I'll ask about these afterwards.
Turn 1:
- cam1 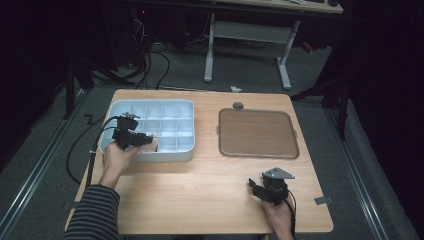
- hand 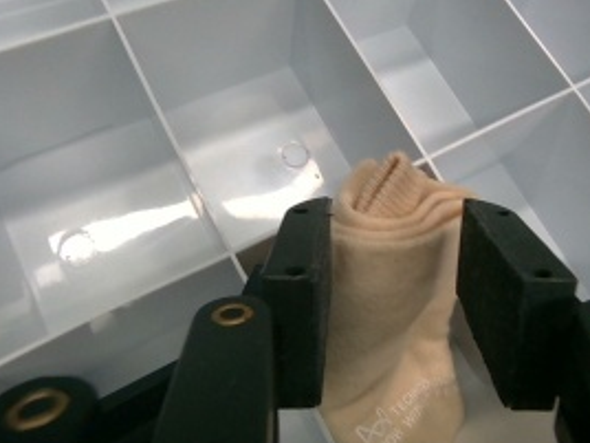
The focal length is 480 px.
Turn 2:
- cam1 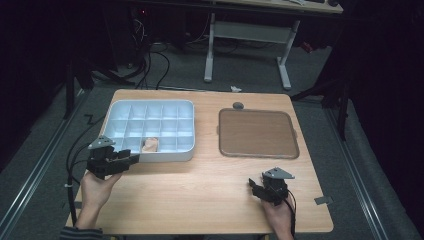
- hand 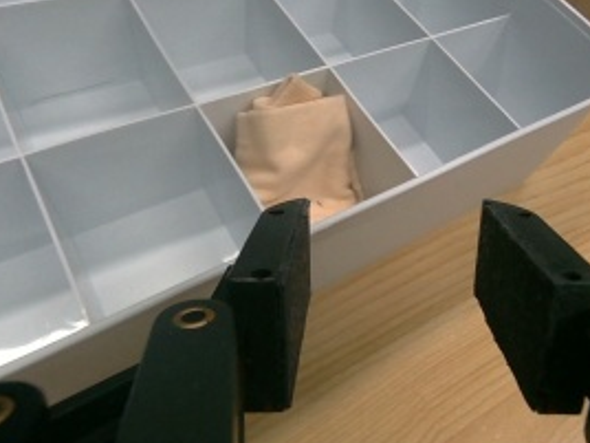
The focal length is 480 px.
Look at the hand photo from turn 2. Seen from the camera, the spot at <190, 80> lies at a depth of 0.271 m.
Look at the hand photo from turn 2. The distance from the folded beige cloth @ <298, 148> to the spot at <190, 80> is 0.109 m.
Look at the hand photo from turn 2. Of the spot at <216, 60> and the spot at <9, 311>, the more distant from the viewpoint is the spot at <216, 60>.
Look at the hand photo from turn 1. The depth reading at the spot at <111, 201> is 0.182 m.
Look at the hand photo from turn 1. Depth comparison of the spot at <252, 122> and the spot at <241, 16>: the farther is the spot at <252, 122>.
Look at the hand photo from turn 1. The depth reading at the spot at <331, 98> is 0.179 m.
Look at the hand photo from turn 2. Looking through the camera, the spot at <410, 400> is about 0.195 m away.
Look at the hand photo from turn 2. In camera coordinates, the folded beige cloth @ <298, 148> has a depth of 0.193 m.
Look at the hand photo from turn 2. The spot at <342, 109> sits 0.200 m from the camera.
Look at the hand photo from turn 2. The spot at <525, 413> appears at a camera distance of 0.195 m.
